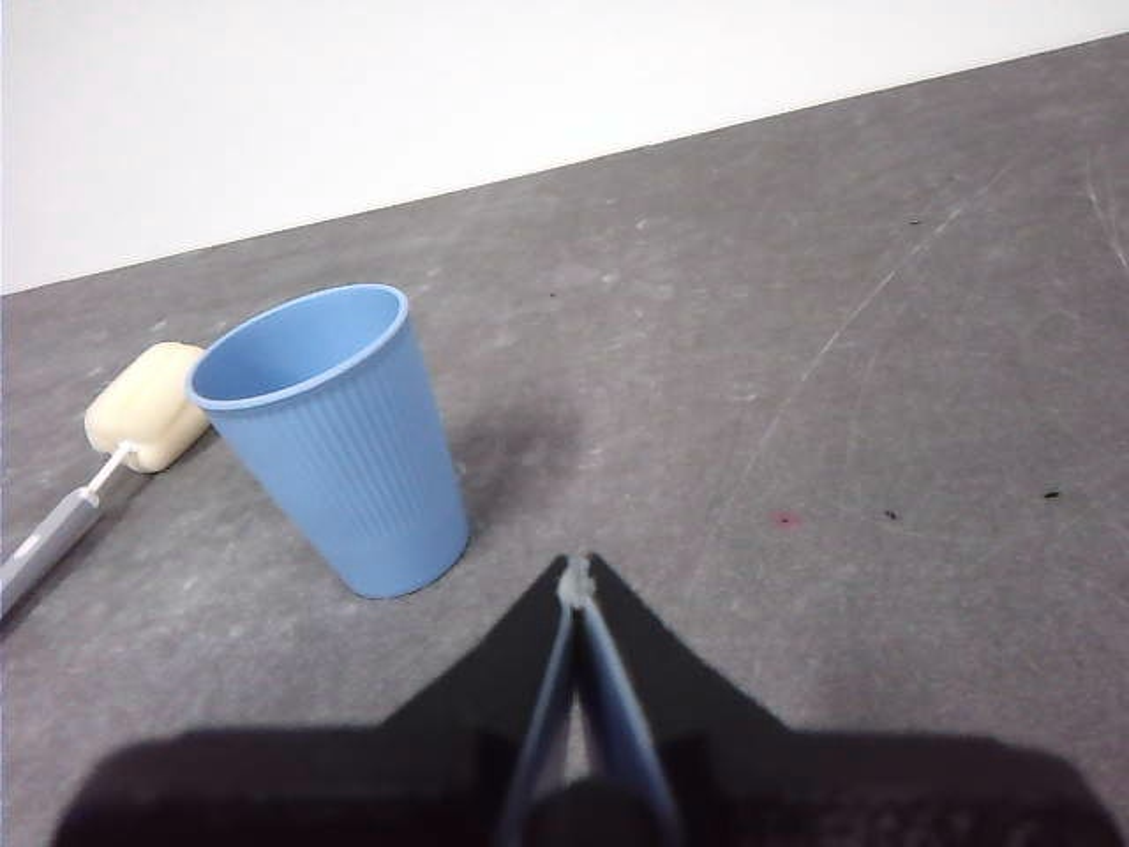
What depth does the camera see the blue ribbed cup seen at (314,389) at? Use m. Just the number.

0.255

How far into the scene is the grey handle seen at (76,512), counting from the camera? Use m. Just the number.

0.405

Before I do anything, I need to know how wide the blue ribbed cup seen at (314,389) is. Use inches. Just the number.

2.7

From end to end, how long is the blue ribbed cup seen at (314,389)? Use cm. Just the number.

11.9

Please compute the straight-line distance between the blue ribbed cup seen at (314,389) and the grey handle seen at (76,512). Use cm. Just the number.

23.4

